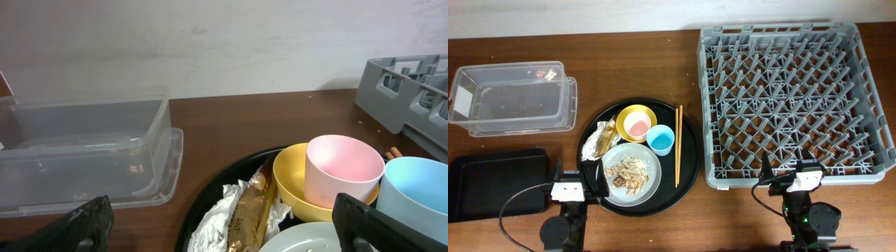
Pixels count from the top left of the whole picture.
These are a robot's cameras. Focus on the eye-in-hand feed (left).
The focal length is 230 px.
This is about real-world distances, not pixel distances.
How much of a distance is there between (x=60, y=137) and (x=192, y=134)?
0.266m

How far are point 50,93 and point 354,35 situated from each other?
0.807 m

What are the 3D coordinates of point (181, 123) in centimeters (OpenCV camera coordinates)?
(-9.6, -0.9, 51.0)

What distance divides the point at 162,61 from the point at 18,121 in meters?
0.320

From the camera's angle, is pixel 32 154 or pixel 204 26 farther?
pixel 204 26

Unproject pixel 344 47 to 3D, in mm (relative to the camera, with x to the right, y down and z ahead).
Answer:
(307, -202, 577)

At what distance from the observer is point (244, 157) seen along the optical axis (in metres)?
0.361

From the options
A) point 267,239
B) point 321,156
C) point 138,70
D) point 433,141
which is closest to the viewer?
point 267,239

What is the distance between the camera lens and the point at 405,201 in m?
0.196

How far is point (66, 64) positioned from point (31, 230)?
0.434 m

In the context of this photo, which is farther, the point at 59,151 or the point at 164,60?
the point at 164,60

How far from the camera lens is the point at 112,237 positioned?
0.273 meters

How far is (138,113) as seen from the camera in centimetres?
43.7

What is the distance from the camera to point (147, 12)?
0.518m

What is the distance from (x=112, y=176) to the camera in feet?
0.937

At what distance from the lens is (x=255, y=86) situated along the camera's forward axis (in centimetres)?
62.0

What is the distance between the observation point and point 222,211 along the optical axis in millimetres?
266
